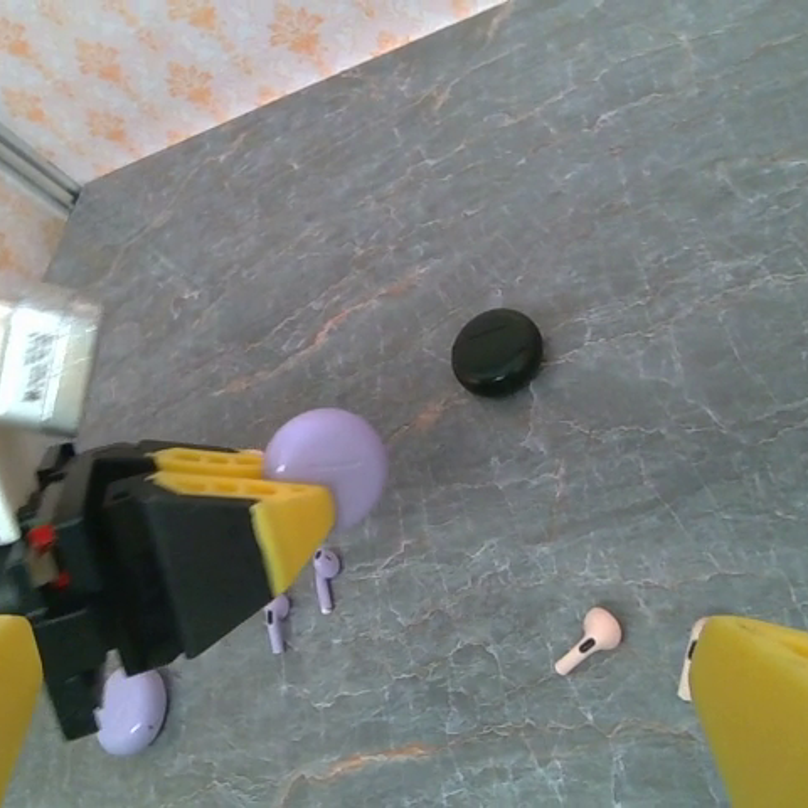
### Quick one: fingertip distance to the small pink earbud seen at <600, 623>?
20.6 cm

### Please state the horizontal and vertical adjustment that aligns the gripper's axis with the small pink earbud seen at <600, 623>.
9.6 cm right, then 12.6 cm down

